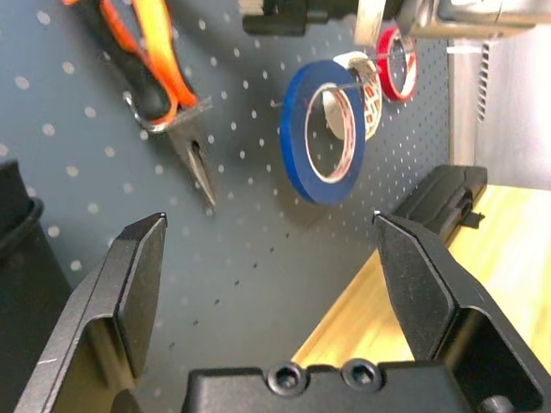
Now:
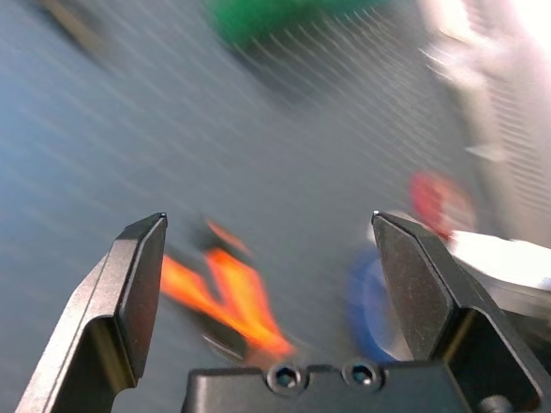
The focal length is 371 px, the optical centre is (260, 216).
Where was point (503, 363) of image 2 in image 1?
on the gripper
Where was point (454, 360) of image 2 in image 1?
on the gripper
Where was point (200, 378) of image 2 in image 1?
on the gripper
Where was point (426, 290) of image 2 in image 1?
on the gripper
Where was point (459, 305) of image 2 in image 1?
on the gripper
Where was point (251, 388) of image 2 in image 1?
on the gripper
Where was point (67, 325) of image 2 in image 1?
on the gripper
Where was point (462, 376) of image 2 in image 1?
on the gripper
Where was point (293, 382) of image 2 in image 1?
on the gripper
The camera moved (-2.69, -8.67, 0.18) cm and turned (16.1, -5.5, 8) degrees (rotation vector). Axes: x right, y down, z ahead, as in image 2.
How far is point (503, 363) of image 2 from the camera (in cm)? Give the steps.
Same point in image 1: it moves with the camera, so can't triangulate
Depth ~ 7.2 cm
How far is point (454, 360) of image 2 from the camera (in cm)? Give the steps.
Same point in image 1: it moves with the camera, so can't triangulate
Depth ~ 8.6 cm
